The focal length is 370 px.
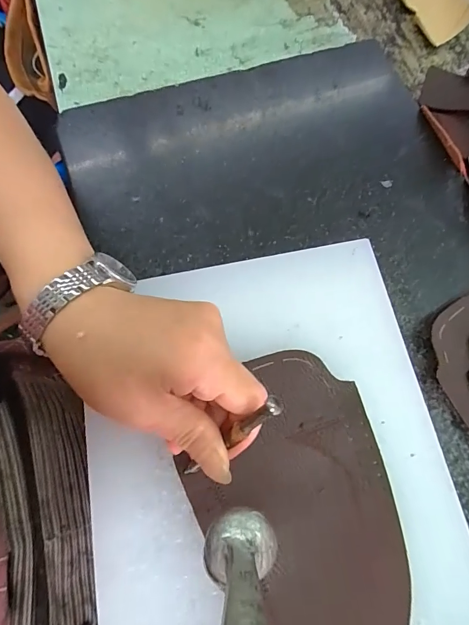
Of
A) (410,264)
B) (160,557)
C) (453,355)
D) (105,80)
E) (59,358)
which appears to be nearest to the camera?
(59,358)

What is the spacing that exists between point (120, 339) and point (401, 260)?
21.4 cm

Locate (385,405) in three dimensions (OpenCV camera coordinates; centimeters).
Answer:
(9.1, 5.4, 22.4)

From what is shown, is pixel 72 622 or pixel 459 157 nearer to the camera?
pixel 72 622

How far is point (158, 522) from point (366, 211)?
0.825 ft

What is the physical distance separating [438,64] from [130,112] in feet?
1.05

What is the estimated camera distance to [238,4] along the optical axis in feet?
1.24

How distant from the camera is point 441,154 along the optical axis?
0.971 feet

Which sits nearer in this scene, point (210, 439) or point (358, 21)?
point (210, 439)

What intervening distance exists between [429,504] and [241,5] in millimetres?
487

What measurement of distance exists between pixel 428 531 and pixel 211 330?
16.4cm

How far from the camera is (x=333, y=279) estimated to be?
0.791 ft

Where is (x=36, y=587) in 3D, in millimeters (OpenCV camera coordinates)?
(-113, 157, 236)

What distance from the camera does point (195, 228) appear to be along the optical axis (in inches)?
11.12

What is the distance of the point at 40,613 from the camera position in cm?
23.3

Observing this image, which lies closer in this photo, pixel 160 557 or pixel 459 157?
pixel 160 557

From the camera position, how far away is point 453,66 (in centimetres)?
35.6

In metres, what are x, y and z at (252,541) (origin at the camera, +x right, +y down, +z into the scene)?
(0.008, 0.093, 0.162)

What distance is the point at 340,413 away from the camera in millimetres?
220

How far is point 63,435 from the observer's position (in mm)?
298

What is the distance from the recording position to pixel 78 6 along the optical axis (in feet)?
1.24

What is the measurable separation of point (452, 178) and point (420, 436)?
0.21 m

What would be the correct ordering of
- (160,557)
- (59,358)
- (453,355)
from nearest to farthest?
(59,358) → (160,557) → (453,355)
